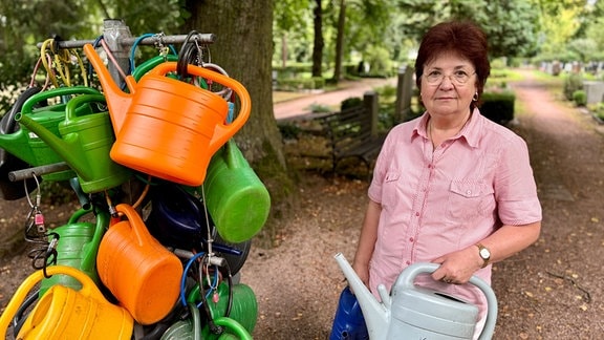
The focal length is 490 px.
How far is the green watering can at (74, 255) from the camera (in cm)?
133.6
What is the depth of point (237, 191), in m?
1.162
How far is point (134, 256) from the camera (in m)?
1.208
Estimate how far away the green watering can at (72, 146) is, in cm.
114.6
